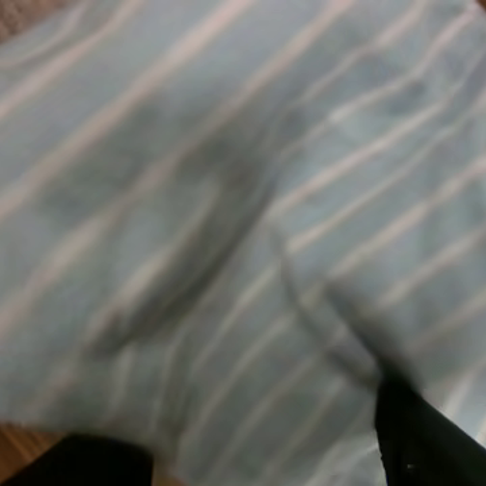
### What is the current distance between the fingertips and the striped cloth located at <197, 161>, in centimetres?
It measures 5.6 cm.

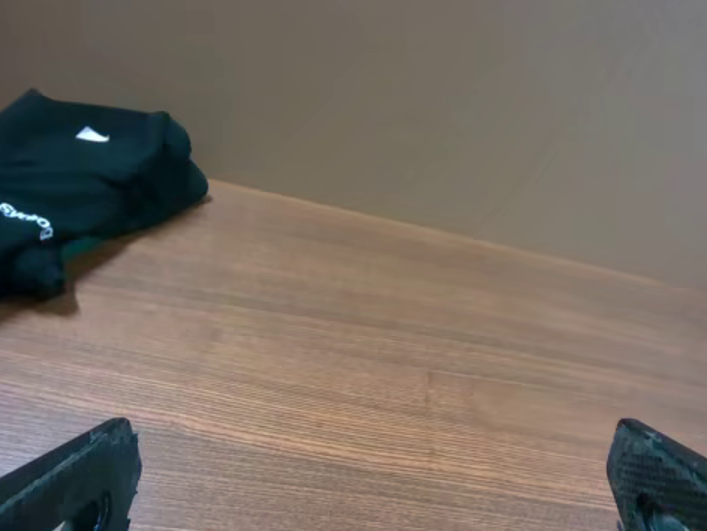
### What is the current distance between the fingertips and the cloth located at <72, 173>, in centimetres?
It measures 44.1 cm.

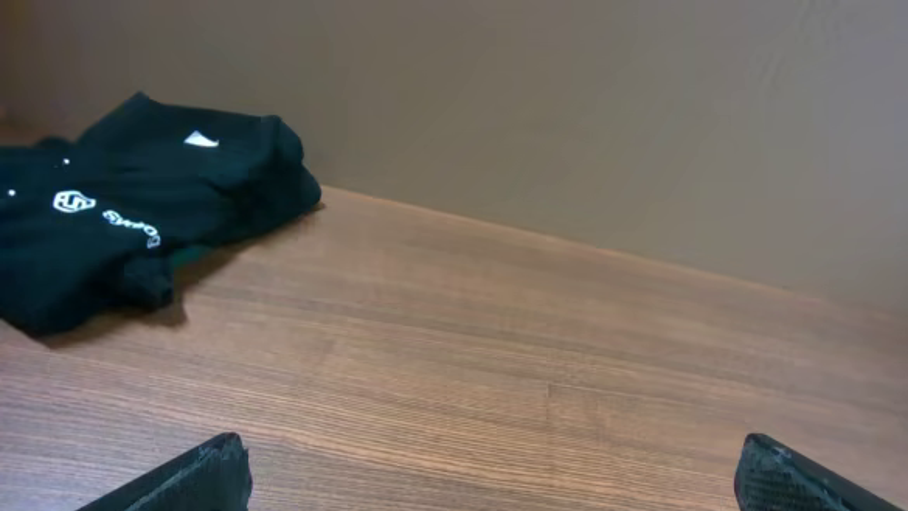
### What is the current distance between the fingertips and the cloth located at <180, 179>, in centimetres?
It measures 44.1 cm.

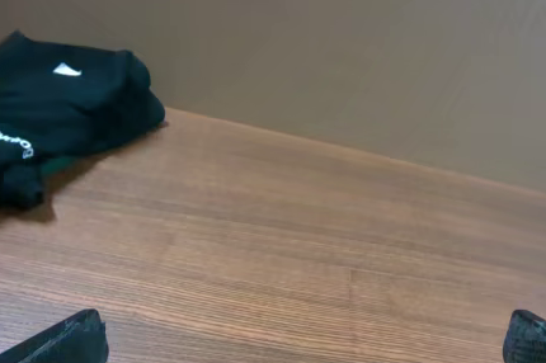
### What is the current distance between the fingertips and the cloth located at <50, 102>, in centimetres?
It measures 44.2 cm.

